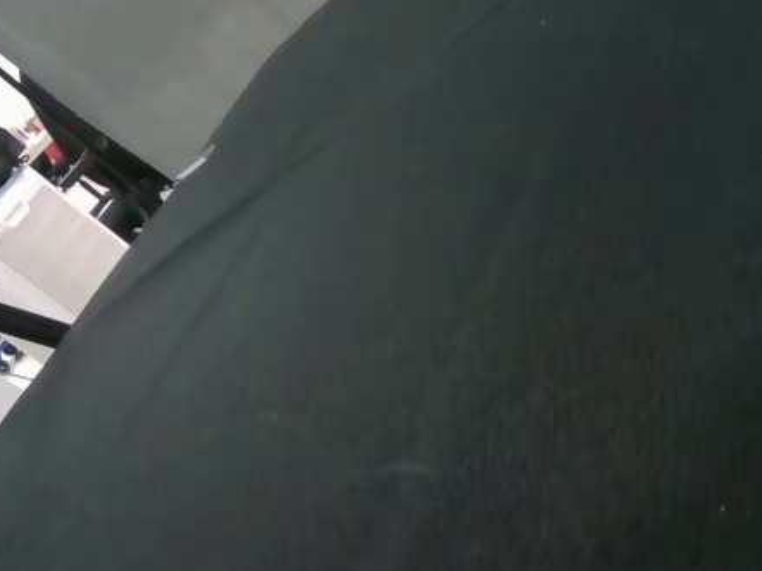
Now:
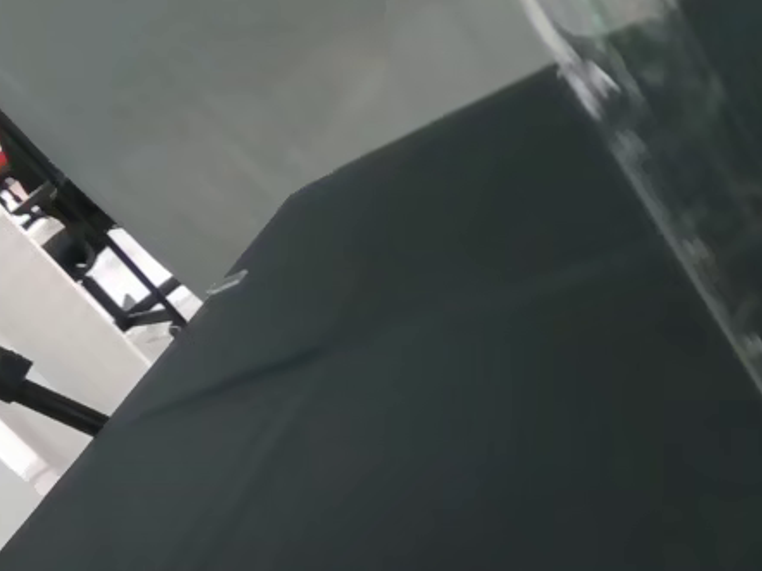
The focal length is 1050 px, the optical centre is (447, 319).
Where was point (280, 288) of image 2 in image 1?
[243, 146]
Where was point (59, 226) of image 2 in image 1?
[110, 194]
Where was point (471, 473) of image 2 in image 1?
[406, 250]
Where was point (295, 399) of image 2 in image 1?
[239, 242]
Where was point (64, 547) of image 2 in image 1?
[12, 459]
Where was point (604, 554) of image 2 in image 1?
[558, 285]
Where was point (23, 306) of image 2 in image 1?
[78, 273]
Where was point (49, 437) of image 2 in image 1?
hidden
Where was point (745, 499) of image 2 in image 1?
[756, 149]
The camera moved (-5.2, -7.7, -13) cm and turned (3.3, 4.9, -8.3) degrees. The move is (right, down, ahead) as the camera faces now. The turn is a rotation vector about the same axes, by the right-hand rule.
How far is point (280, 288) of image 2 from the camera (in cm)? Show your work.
Match in image 1: (243, 146)
Lens distortion: small
Without the rotation = (243, 146) rotated by (-3.3, -4.9, 8.3) degrees = (174, 170)
Disparity in y = 170 - 288 = -118 px
Pixels from centre = 170 - 319 = -149 px
Depth = (focal length * move down - pixels from centre * move ahead) / disparity = (1050 * (-7.7) - (-149) * (-13)) / (-118) = (-8085 - 1937) / (-118) = -10022 / (-118) = 84.9 cm
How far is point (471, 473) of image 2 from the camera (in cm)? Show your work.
Match in image 1: (406, 250)
Lens distortion: small
Without the rotation = (406, 250) rotated by (-3.3, -4.9, 8.3) degrees = (322, 298)
Disparity in y = 298 - 473 = -175 px
Pixels from centre = 298 - 319 = -21 px
Depth = (focal length * move down - pixels from centre * move ahead) / disparity = (1050 * (-7.7) - (-21) * (-13)) / (-175) = (-8085 - 273) / (-175) = -8358 / (-175) = 47.8 cm
